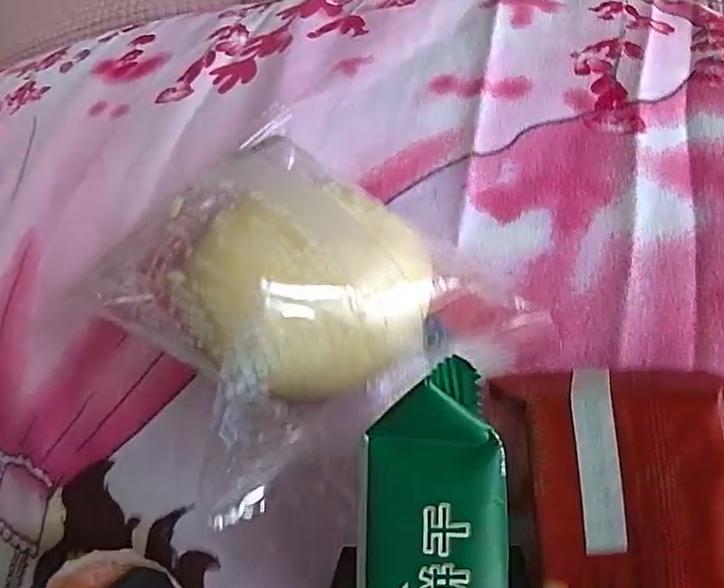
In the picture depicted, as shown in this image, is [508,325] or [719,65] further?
[719,65]

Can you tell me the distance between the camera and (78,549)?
147mm

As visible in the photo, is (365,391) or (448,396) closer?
(448,396)

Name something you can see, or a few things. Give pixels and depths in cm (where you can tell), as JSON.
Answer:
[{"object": "green biscuit packet", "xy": [438, 578], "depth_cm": 8.4}, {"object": "clear-wrapped yellow cake", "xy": [300, 303]}, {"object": "red packet", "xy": [633, 521], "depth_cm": 9.1}]

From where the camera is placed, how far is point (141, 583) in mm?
114

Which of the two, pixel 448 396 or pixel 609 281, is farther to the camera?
pixel 609 281

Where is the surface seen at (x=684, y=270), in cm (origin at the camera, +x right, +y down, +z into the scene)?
(8.0, -0.9, 13.2)

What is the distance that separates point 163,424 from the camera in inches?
6.14

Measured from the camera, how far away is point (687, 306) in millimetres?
128

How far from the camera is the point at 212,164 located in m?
0.192

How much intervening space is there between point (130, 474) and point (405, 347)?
0.090 metres

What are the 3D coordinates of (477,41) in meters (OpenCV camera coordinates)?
(0.037, -0.090, 0.189)

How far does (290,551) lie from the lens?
130 millimetres

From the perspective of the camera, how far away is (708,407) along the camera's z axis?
0.311 feet

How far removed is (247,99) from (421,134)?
0.228ft

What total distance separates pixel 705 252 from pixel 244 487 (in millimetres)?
134

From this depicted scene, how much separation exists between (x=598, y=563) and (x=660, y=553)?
0.012 metres

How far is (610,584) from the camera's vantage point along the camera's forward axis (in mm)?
88
